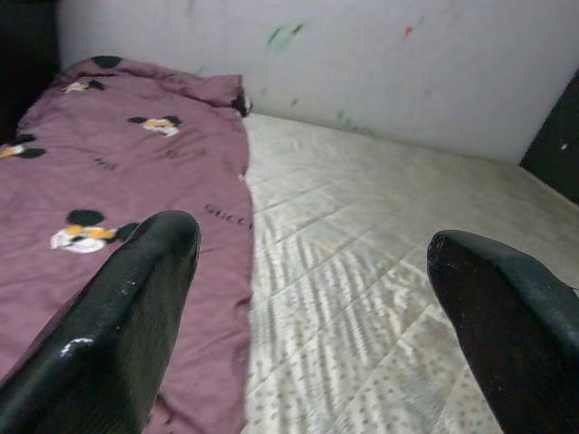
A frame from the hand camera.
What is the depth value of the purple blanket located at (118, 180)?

Estimated at 27.8 inches.

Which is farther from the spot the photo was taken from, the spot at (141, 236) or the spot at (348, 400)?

Looks like the spot at (348, 400).

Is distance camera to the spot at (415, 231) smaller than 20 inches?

no

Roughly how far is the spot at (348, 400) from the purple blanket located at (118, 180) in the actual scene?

They're about 22.1 inches apart.

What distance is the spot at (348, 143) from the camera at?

The depth is 51.0 inches.

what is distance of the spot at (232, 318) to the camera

Estimated at 19.2 inches.

